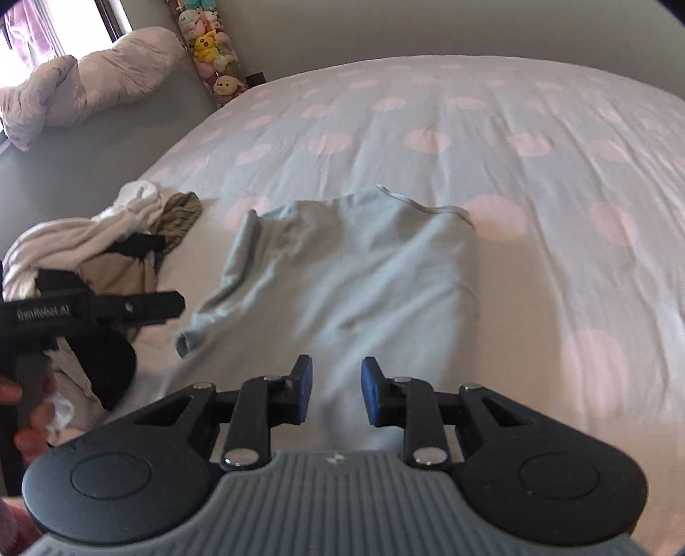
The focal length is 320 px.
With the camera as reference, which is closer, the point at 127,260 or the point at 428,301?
the point at 428,301

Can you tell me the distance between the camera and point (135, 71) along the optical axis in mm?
1102

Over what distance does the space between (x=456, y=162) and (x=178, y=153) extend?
0.695m

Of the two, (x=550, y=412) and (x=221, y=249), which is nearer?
(x=550, y=412)

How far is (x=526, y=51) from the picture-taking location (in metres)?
1.128

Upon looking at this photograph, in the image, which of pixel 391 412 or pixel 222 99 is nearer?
pixel 391 412

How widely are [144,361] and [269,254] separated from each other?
17.8 centimetres

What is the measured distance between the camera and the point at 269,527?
0.038 m

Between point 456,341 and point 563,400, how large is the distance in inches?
3.54

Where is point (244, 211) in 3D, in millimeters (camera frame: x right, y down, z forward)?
(-123, -100, 405)

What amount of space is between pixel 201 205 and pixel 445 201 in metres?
0.353

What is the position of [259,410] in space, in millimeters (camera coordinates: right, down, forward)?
(-19, 31, 73)

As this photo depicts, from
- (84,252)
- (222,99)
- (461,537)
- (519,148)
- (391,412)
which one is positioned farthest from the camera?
(222,99)

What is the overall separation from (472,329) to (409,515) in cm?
19.3

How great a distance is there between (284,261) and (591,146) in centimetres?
46.1

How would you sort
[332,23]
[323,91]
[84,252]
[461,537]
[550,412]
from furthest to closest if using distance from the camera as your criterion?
1. [332,23]
2. [323,91]
3. [84,252]
4. [550,412]
5. [461,537]

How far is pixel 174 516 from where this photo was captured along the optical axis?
1.45 inches

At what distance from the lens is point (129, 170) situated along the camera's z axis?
134.1cm

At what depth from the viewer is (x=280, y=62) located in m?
1.651

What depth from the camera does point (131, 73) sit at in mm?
1085

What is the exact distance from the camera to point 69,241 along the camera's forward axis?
30.6 centimetres

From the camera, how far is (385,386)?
9.4 centimetres

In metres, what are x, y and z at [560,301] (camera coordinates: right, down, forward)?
(0.176, 0.012, 0.206)
